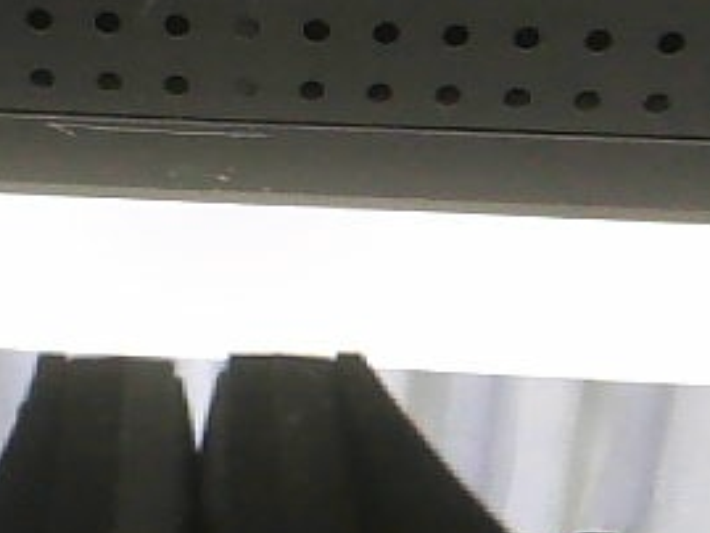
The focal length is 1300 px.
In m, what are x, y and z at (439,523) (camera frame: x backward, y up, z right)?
(-0.090, -0.017, 0.005)

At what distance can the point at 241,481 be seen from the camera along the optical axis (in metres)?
0.10

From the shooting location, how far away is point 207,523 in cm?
9.0

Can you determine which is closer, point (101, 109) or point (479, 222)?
point (101, 109)

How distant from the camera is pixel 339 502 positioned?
0.10m

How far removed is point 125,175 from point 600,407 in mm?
1014

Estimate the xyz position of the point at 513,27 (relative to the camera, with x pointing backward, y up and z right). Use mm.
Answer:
(-294, 54, 35)

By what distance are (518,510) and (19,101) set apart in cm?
106.8

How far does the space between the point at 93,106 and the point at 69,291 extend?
45 millimetres

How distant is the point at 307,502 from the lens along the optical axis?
0.10 m

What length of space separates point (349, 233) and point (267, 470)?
0.22 metres

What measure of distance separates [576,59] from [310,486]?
0.22 meters

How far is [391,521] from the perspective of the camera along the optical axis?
9.0cm

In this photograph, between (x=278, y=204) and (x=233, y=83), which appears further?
(x=278, y=204)

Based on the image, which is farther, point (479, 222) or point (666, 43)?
point (479, 222)

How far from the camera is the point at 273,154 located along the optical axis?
0.31 metres

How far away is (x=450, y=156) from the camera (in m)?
0.31

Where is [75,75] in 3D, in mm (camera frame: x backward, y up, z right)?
(-294, 44, -64)

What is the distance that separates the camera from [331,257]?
316 millimetres

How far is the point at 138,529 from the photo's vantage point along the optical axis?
89 millimetres

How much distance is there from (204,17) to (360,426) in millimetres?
199
